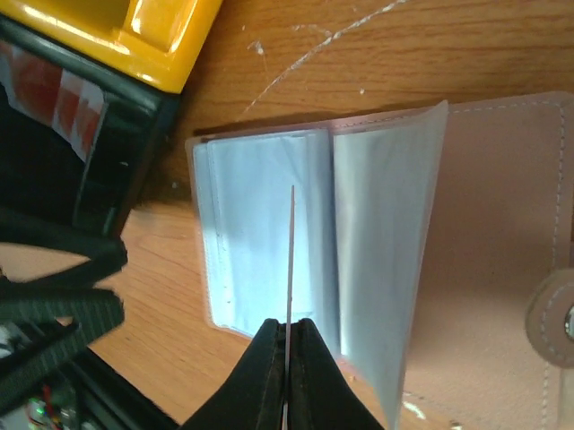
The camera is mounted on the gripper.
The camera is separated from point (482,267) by 11 cm.
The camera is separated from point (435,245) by 12 cm.
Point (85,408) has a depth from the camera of 36 cm.
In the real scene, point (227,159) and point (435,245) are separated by 10 cm, point to point.
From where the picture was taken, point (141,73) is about 14 cm away.
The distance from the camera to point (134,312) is 26 cm.
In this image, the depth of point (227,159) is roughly 16 cm.
